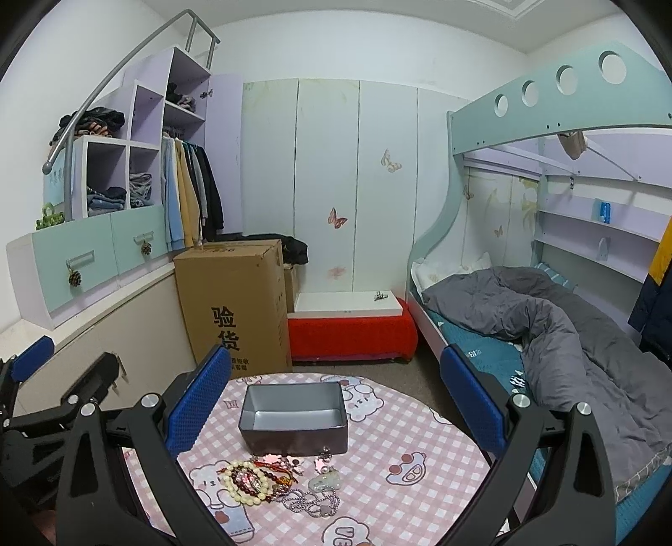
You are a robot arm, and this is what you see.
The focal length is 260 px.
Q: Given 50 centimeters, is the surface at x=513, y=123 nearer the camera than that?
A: Nope
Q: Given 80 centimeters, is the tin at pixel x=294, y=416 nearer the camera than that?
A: Yep
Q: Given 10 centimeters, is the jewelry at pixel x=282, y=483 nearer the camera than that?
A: Nope
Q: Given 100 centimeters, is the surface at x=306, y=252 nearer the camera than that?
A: Nope
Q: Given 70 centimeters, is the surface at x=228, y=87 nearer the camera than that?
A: Nope
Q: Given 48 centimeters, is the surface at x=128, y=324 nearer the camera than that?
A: Nope
